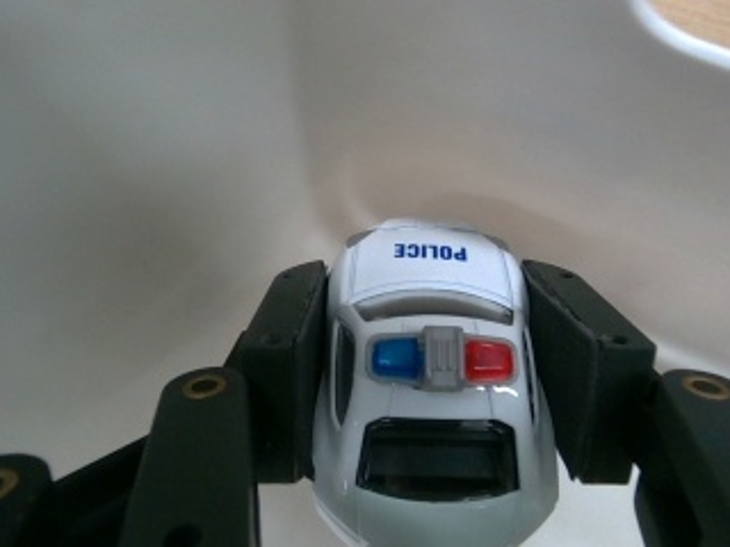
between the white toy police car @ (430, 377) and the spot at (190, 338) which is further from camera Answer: The farther one is the spot at (190, 338).
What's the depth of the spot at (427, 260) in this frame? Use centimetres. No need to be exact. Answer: I'd say 9 centimetres.
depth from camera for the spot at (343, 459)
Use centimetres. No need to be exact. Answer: Its depth is about 7 centimetres.
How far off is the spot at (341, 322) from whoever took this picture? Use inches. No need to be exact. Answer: Its depth is about 3 inches.
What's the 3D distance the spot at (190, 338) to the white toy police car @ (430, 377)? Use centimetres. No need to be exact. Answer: It comes to 11 centimetres.
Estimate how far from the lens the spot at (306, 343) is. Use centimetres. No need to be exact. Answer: 8 centimetres from the camera.
